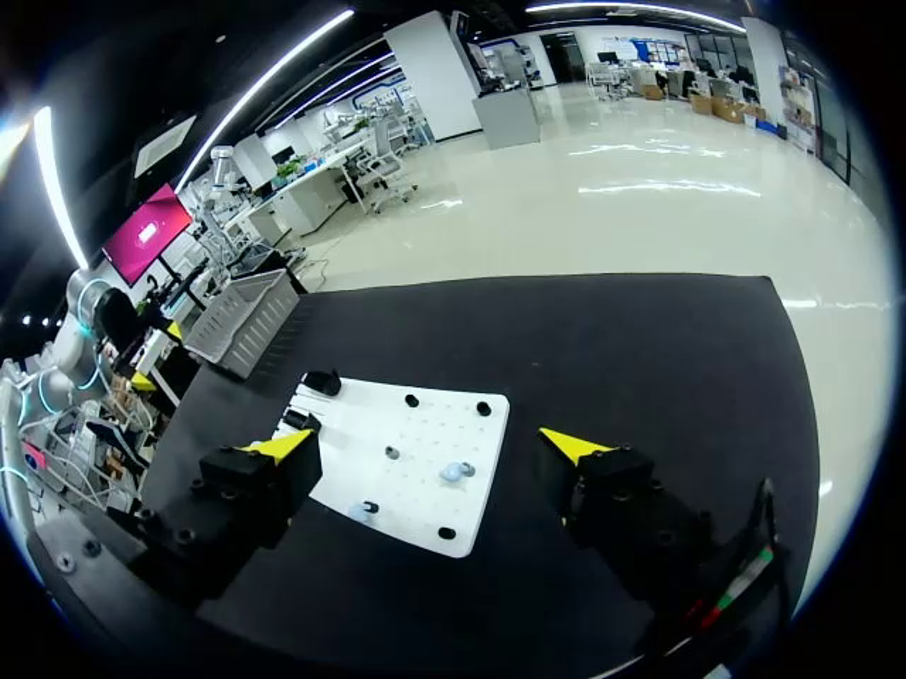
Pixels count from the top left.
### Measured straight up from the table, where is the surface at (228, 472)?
It's 0.216 m up.

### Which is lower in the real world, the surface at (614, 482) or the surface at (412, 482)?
It's the surface at (412, 482).

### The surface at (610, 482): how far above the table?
Its height is 0.174 m.

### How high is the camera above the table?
The camera is at 0.259 m.

